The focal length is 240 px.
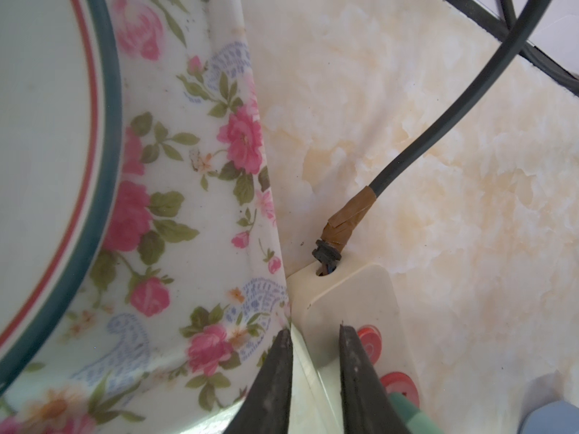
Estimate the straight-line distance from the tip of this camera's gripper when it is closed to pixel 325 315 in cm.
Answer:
1.2

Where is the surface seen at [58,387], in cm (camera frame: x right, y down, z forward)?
(-7.6, 5.3, 9.0)

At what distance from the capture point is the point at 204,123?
0.10 meters

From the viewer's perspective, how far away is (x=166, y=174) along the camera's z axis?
9.7 cm

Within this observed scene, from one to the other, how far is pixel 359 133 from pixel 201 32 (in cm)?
8.4

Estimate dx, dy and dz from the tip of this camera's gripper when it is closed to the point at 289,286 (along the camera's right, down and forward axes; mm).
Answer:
(-9, -18, 15)

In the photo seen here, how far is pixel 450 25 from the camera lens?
0.498ft

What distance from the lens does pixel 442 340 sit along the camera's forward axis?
0.16 metres

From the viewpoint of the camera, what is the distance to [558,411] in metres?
0.20

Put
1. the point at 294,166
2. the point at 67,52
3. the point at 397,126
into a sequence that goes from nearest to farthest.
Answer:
the point at 67,52
the point at 294,166
the point at 397,126

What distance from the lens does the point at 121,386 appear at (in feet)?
0.32

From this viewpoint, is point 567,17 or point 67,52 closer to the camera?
point 67,52

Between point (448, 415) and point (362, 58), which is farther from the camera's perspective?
point (448, 415)

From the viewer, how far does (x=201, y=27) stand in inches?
3.80

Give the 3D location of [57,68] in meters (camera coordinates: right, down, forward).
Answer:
(-0.063, -0.038, 0.071)

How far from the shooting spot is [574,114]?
0.724 ft

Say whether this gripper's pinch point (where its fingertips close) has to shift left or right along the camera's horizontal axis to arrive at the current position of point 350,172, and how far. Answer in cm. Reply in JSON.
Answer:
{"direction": "right", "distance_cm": 2.4}

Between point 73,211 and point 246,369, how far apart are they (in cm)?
7.9

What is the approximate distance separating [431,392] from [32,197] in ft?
0.73

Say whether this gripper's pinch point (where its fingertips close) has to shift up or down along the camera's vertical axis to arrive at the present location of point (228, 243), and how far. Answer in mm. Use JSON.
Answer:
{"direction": "up", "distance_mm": 37}

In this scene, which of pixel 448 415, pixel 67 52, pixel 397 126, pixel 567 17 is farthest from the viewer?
pixel 567 17

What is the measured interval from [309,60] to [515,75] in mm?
192

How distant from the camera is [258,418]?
60 mm

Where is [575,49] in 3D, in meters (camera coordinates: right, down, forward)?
(0.297, -0.163, 0.218)

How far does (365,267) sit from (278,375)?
0.05 meters

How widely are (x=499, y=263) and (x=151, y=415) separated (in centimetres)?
23.9

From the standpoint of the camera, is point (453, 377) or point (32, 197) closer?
point (32, 197)
